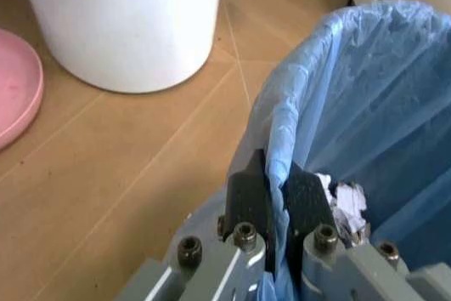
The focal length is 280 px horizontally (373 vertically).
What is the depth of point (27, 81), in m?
0.452
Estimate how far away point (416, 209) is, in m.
0.249
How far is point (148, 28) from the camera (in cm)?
43.3
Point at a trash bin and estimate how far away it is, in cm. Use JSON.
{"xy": [128, 25], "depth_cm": 42.0}
